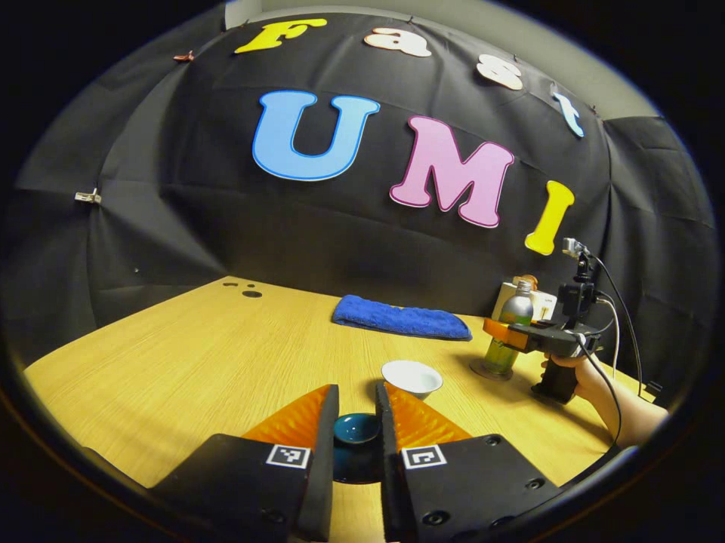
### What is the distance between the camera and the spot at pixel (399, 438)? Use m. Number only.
0.078

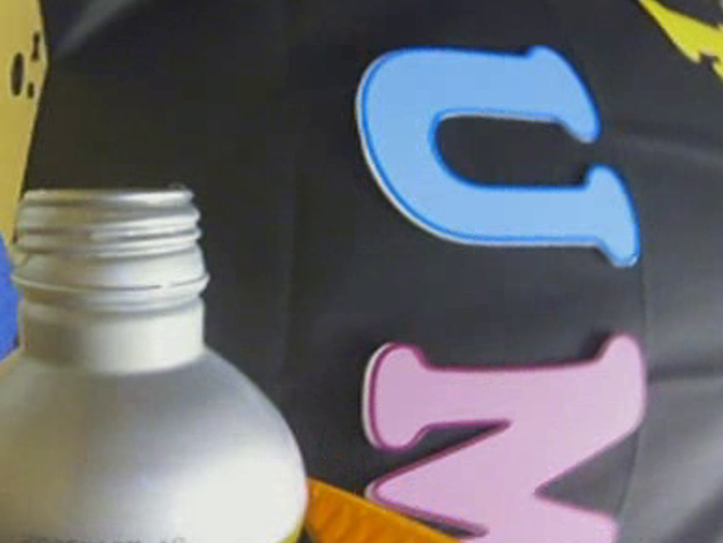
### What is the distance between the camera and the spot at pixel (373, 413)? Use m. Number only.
0.561

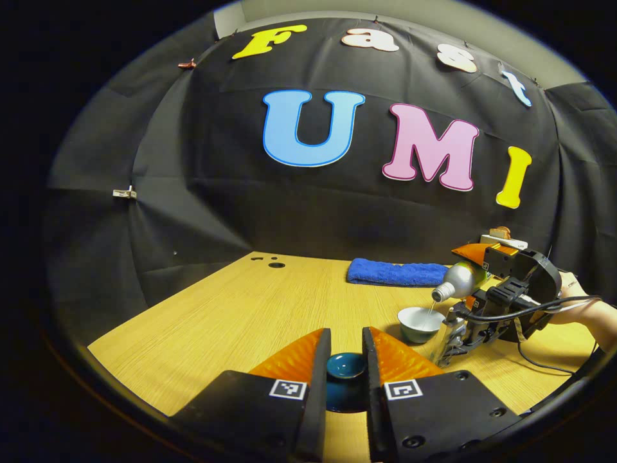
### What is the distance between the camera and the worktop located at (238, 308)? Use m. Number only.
0.343

